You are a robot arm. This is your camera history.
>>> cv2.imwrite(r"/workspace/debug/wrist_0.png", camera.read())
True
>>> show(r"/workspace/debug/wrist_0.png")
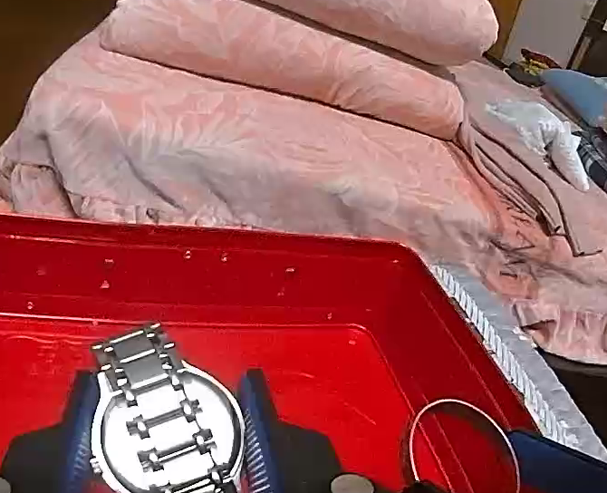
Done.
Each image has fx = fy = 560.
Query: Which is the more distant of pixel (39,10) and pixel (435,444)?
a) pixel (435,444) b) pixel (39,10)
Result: b
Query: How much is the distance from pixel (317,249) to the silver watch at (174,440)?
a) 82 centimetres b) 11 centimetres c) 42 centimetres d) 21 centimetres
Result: d
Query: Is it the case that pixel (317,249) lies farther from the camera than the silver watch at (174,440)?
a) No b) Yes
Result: b
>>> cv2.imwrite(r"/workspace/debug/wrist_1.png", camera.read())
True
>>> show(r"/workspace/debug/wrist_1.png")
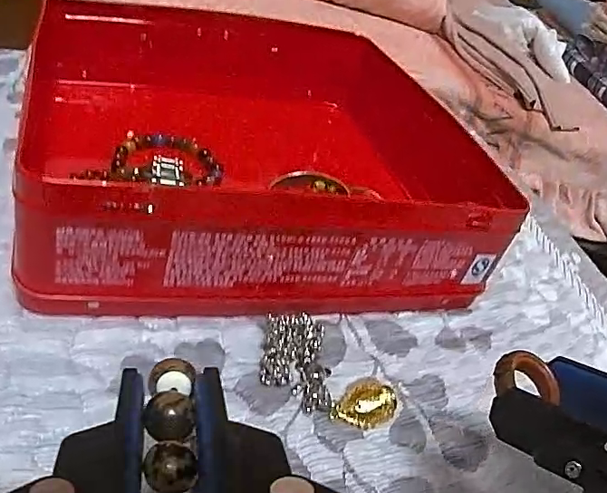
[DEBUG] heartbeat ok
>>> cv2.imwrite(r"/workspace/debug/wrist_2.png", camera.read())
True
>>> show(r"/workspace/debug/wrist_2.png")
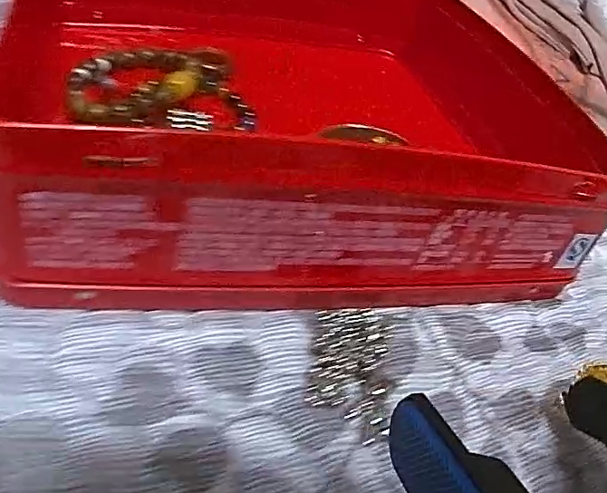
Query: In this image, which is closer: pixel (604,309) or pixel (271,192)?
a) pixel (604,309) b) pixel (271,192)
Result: b
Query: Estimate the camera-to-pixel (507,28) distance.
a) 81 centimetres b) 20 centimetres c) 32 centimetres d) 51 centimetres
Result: a
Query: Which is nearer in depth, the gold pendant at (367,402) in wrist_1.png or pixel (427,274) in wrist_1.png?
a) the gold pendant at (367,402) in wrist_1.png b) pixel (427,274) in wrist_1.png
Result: a
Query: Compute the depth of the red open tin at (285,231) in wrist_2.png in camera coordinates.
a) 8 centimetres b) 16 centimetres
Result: b
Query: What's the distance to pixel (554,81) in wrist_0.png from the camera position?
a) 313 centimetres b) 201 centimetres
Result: b
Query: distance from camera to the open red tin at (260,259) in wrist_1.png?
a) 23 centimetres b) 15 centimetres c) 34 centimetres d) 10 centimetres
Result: a
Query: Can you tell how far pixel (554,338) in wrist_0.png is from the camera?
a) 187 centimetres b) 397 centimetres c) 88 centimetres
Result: c
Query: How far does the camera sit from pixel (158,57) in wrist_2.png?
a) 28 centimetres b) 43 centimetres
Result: a
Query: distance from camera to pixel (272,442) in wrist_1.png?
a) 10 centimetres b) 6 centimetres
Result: a
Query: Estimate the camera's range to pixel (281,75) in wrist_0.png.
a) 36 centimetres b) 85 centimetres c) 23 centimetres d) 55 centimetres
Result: b
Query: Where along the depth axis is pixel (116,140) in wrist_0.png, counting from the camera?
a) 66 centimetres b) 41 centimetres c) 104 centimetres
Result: a
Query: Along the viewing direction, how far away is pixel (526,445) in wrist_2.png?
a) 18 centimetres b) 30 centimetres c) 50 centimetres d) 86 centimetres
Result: a
